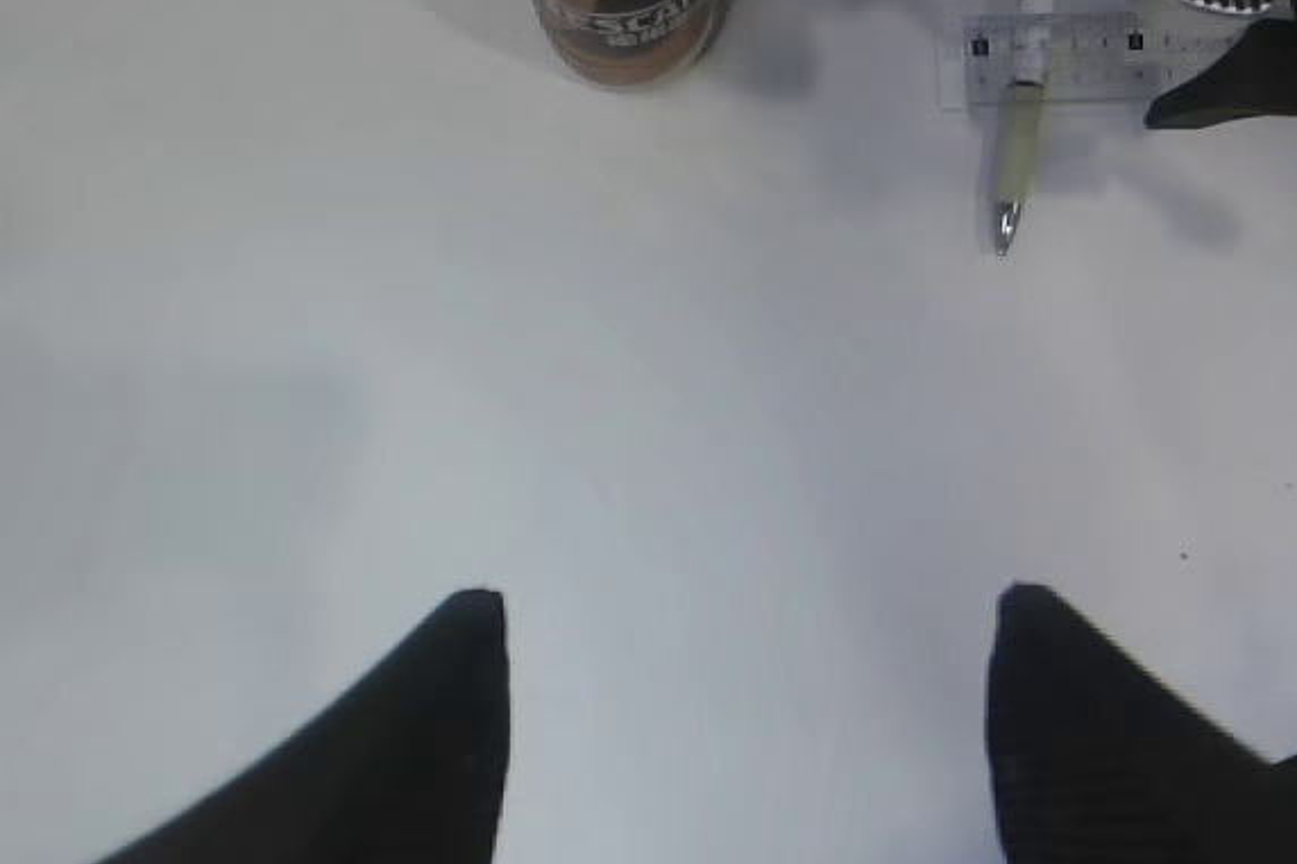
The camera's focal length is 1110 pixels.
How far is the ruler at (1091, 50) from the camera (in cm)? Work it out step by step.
True span: about 2.8 cm
Opposite edges: (1090, 14), (1094, 100)
Span in the image = sqrt((1094 - 1090)^2 + (100 - 14)^2) = 86 px
Distance = focal length * true span / span in the image = 1110 * 2.8 / 86 = 36.1 cm
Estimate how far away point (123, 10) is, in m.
0.365
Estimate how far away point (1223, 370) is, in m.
0.359
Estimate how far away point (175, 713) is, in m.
0.346
